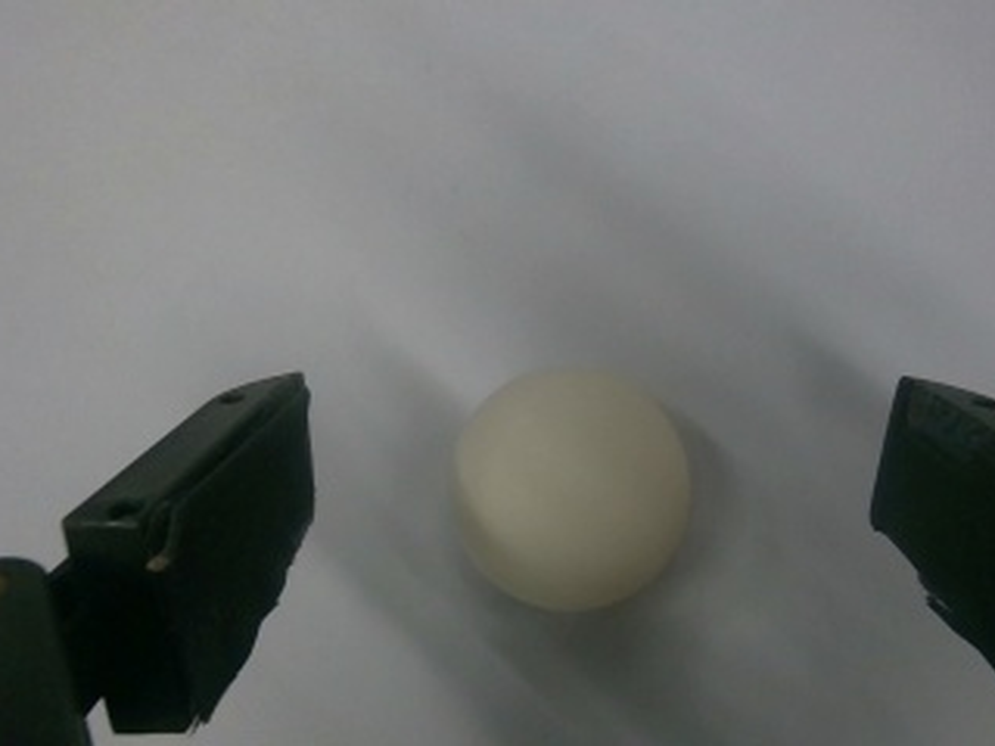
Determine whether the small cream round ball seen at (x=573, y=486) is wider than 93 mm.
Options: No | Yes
No
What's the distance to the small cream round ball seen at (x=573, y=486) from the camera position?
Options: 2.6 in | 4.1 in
4.1 in
